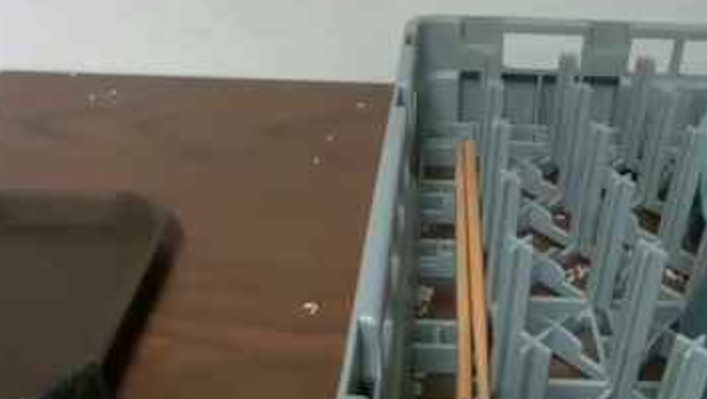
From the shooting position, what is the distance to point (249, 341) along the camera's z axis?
0.346 meters

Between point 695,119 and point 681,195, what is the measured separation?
6.45 inches

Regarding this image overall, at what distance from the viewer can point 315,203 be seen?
45.1 cm

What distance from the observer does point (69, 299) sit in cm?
37.7

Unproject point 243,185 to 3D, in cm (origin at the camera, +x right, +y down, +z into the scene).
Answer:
(-7.5, -1.0, 47.5)

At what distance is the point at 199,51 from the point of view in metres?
0.629

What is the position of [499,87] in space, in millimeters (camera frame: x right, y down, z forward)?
(89, -68, 384)

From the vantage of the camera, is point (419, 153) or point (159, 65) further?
point (159, 65)

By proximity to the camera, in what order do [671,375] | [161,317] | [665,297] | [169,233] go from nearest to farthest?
[671,375], [665,297], [161,317], [169,233]

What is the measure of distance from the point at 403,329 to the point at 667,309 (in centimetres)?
14.3

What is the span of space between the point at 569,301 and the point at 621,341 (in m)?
0.054

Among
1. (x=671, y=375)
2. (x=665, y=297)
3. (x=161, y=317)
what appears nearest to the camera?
(x=671, y=375)

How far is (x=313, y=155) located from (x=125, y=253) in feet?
0.519

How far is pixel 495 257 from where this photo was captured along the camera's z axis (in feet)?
1.068

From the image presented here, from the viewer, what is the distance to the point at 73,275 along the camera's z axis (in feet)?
1.292

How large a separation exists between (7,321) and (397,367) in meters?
0.225

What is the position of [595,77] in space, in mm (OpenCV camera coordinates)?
(184, -93, 469)

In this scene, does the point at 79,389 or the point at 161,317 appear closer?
the point at 79,389

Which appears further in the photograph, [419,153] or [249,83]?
[249,83]

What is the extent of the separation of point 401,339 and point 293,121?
324 mm

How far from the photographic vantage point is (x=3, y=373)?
33.4 cm

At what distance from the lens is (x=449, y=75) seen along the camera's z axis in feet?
1.592

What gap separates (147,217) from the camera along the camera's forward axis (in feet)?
1.426
